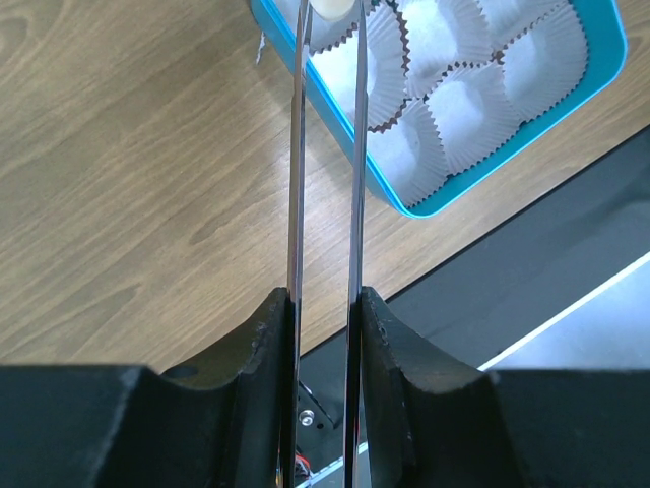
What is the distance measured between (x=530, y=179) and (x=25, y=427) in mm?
375

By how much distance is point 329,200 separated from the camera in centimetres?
30.8

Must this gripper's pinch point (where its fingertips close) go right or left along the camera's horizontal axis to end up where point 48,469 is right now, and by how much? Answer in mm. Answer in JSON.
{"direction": "left", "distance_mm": 19}

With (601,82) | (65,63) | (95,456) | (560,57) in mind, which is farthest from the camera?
(560,57)

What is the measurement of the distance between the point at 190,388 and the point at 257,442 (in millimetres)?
35

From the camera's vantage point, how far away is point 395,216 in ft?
1.063

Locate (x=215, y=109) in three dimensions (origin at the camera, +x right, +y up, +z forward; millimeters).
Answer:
(-77, 95, 271)

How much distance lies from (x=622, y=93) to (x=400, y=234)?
22.5 centimetres

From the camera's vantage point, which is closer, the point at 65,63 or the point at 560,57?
the point at 65,63

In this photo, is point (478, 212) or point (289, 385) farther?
point (478, 212)

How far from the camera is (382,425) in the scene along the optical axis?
0.246ft

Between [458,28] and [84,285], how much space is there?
1.054 ft

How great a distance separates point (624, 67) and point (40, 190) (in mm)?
458

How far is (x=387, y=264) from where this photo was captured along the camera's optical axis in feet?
1.104

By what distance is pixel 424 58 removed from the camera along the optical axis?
273 millimetres

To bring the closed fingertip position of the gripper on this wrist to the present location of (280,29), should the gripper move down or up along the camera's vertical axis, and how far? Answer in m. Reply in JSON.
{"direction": "up", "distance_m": 0.138}

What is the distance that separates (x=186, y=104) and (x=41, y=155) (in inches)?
3.93

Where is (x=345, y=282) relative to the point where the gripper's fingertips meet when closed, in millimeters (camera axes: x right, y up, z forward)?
(16, -12, 183)

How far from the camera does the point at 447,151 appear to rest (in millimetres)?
306

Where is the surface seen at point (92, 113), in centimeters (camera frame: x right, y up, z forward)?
(-15.4, 8.7, 25.7)

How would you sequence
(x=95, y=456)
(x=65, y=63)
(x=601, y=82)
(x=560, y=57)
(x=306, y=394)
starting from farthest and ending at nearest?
(x=306, y=394) > (x=560, y=57) > (x=601, y=82) > (x=65, y=63) > (x=95, y=456)

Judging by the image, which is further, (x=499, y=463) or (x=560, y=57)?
(x=560, y=57)

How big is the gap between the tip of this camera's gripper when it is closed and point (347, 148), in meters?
0.153

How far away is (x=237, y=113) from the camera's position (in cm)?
27.5

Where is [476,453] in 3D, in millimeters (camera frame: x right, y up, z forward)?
(14, -19, 37)

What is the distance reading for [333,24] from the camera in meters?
0.250

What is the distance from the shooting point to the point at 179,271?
0.301 m
